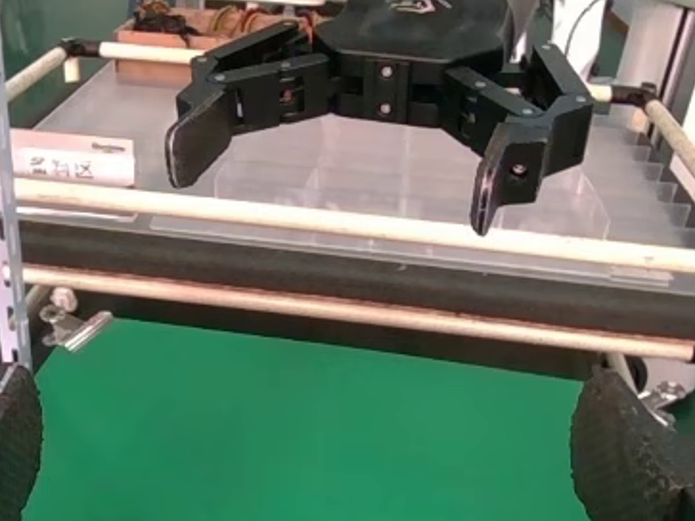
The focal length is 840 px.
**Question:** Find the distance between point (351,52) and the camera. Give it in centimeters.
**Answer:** approx. 33.2 cm

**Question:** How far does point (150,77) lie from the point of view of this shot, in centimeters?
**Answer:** approx. 157.3 cm

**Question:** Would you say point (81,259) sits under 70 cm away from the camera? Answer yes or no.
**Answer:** no

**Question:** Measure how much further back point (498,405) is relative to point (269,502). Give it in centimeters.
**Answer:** approx. 14.9 cm

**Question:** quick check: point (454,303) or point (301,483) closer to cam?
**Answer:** point (301,483)

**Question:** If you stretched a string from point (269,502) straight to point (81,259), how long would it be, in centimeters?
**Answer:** approx. 53.5 cm

